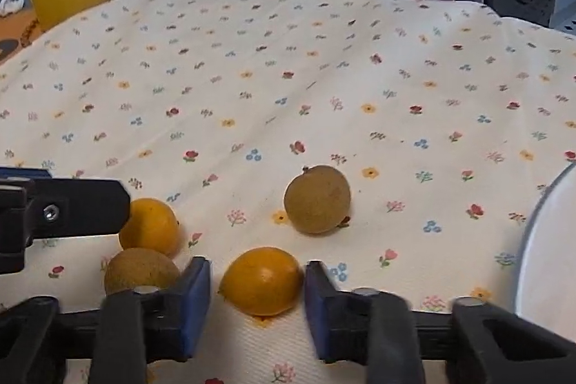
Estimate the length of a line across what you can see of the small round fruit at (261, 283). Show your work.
Real span: about 2.5 cm
Opposite edges: (247, 313), (279, 249)
Apparent span = sqrt((279 - 247)^2 + (313 - 249)^2) = 72 px
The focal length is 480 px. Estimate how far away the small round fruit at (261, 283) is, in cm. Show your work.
Depth = focal length * real span / apparent span = 480 * 2.5 / 72 = 16.7 cm
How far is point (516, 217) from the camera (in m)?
0.179
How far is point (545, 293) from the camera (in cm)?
12.1
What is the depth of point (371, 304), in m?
0.093
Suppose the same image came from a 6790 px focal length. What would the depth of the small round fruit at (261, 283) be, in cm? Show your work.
Depth = focal length * real span / apparent span = 6790 * 2.5 / 72 = 235.8 cm
